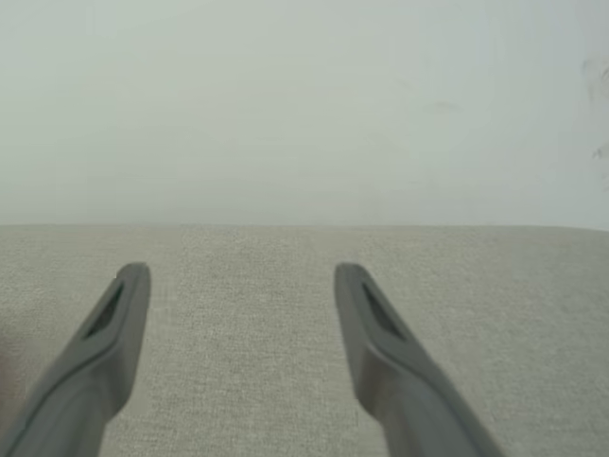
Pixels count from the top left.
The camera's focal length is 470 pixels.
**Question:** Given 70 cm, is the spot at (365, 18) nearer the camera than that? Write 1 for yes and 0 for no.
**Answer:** 1

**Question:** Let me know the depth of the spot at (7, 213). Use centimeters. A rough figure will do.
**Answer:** About 65 cm.

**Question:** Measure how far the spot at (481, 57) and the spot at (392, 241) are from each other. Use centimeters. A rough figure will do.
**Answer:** 27 cm or so.

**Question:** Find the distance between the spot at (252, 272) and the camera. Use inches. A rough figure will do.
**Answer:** Maybe 15 in.

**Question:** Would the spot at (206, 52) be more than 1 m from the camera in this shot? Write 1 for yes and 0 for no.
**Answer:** 0

